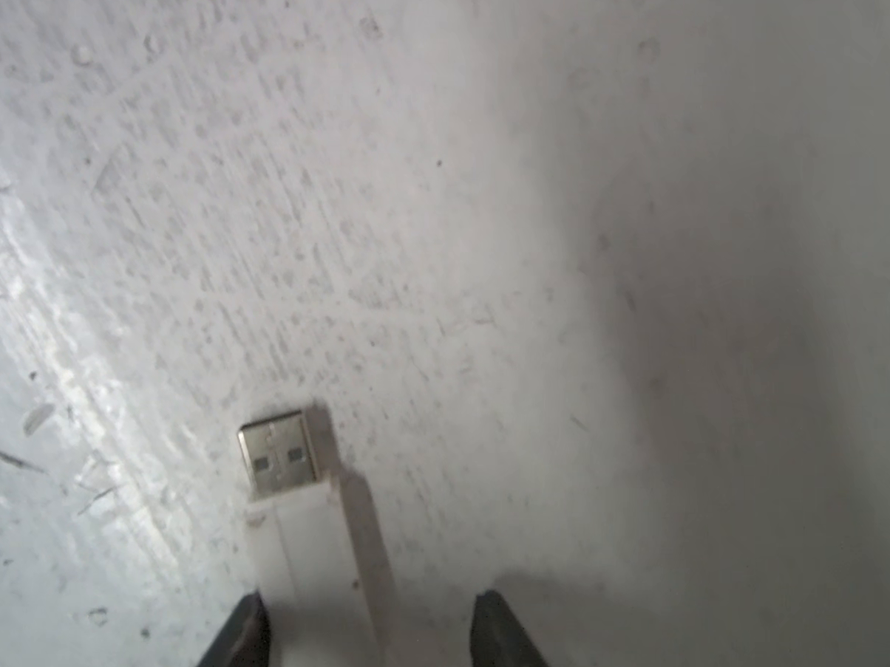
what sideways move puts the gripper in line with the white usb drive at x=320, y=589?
left by 1.0 cm
